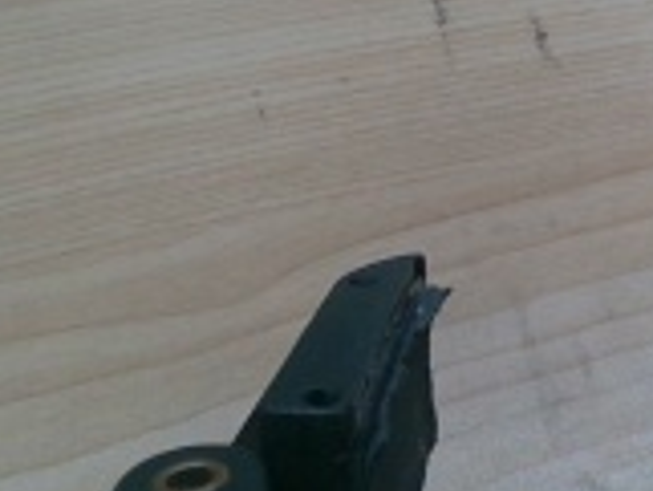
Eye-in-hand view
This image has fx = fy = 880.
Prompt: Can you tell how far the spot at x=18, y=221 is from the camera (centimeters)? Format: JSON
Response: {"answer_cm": 19.6}

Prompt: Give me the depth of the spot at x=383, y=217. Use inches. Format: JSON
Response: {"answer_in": 7.0}

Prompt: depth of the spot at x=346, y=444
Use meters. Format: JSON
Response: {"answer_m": 0.075}

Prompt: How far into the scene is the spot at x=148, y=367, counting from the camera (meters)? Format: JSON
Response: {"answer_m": 0.171}

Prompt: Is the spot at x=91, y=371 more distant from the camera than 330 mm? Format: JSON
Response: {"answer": false}

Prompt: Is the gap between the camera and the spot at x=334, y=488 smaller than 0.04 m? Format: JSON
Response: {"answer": false}

